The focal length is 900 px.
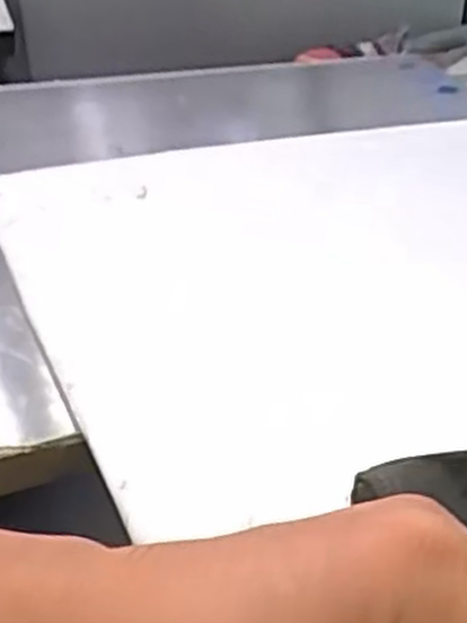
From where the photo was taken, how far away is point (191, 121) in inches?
35.93

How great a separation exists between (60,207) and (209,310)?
0.650ft

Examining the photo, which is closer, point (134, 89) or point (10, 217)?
point (10, 217)

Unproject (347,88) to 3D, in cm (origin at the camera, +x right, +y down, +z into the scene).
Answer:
(12.3, -23.5, 96.8)

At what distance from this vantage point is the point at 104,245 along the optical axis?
663 millimetres

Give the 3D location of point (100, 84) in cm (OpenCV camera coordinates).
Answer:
(-12.2, -21.3, 89.4)

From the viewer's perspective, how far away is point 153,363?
0.739 metres

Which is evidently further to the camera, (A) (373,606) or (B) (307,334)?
(B) (307,334)

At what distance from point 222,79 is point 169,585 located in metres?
0.798

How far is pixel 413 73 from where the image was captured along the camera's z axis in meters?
0.988

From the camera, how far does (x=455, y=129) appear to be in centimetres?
80.9

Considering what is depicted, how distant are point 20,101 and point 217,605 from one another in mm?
776

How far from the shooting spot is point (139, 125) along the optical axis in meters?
0.912

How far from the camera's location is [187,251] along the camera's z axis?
28.06 inches

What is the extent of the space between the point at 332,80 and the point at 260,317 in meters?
0.287

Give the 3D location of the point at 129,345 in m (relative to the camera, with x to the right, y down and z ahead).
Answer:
(-0.080, 0.028, 0.714)

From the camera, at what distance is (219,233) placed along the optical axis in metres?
0.772

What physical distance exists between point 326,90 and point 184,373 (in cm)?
35.2

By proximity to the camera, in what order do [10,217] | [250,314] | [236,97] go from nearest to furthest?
[10,217], [250,314], [236,97]

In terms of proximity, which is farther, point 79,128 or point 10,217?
point 79,128

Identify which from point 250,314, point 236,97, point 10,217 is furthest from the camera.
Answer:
point 236,97

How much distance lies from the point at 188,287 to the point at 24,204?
6.08 inches

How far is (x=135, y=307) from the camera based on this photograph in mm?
699
